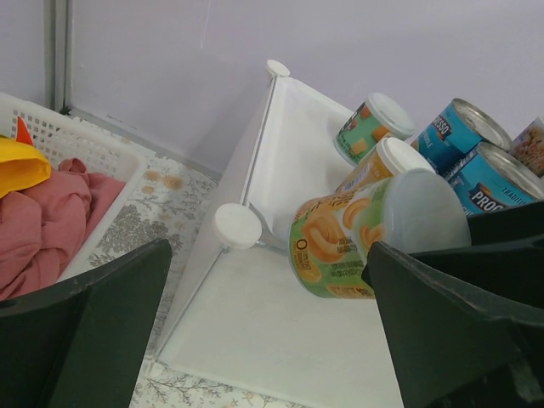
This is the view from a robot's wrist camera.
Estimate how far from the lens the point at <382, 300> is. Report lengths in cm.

13.6 cm

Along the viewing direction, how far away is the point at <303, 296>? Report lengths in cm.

28.5 cm

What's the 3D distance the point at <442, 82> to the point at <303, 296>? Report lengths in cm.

48.2 cm

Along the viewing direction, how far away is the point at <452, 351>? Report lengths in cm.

8.1 cm

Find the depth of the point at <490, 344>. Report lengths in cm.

6.7 cm

